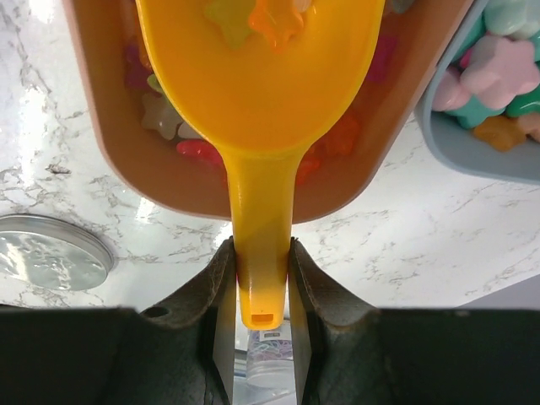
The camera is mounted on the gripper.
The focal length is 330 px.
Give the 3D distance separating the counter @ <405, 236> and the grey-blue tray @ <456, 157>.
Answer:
around 11.9 centimetres
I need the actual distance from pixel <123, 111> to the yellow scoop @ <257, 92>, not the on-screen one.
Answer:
around 6.9 centimetres
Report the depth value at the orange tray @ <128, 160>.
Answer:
around 12.9 centimetres
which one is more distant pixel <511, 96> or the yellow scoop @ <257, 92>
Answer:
pixel <511, 96>
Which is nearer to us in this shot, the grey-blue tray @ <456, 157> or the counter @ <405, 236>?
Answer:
the grey-blue tray
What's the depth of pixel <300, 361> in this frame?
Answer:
around 8.6 centimetres
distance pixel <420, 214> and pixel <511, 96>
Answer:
around 11.5 centimetres
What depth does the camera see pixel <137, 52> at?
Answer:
around 12.1 centimetres
